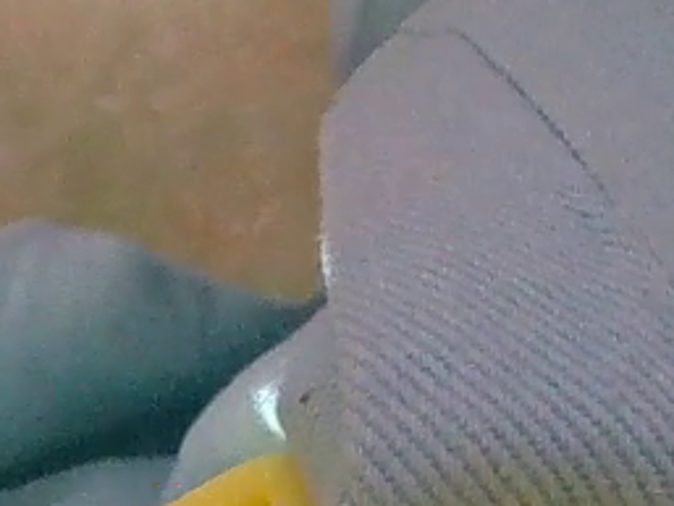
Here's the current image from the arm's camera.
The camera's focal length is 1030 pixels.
The surface at (651,376) and the surface at (158,232) sit about 30.0 cm from each other.
Between the surface at (174,232) and the surface at (536,321), the distance is 29.2 cm.
Comparing the surface at (171,108) and the surface at (546,389), the smaller distance from the camera belongs to the surface at (546,389).
Along the camera's viewing axis, the surface at (158,232) is 36.1 cm out.
The 3D distance between the surface at (171,108) and the surface at (546,389) comes to 30.9 cm.
In camera coordinates, the surface at (17,9) has a depth of 40.0 cm.
